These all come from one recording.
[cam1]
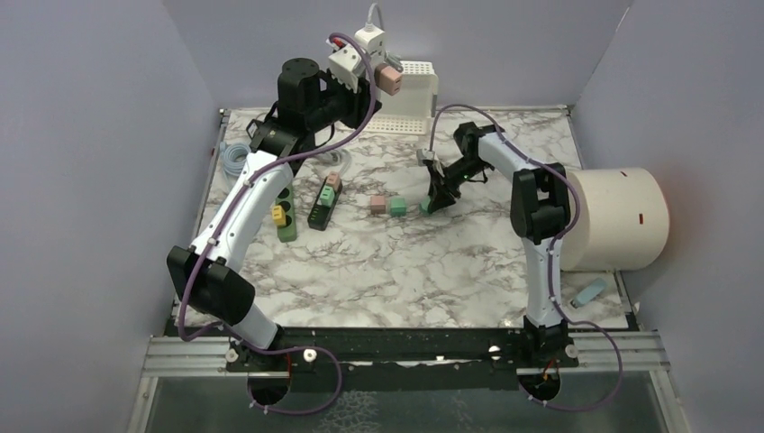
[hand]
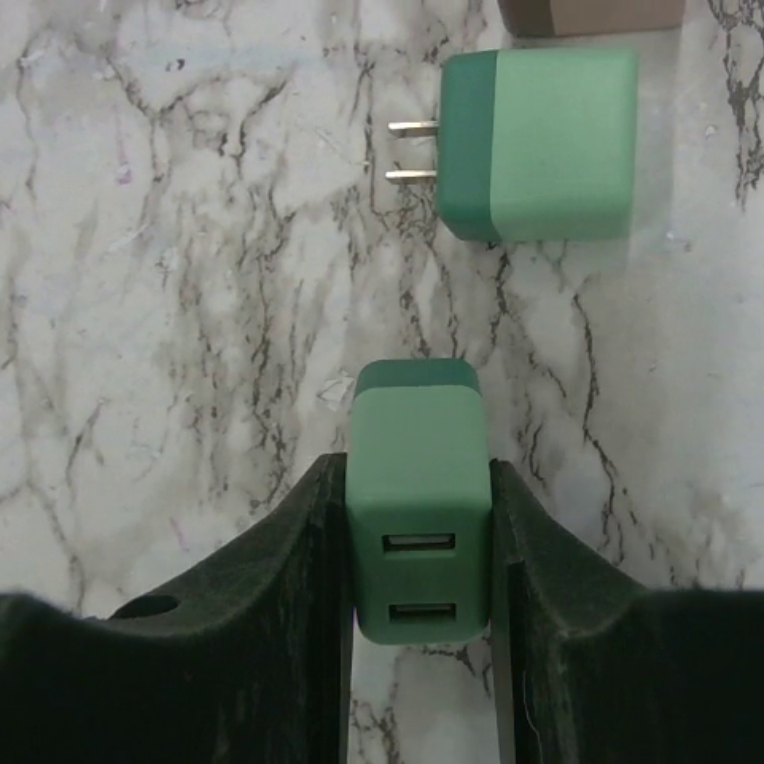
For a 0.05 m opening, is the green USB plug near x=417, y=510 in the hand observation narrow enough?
Yes.

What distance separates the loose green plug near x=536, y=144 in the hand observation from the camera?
0.156 m.

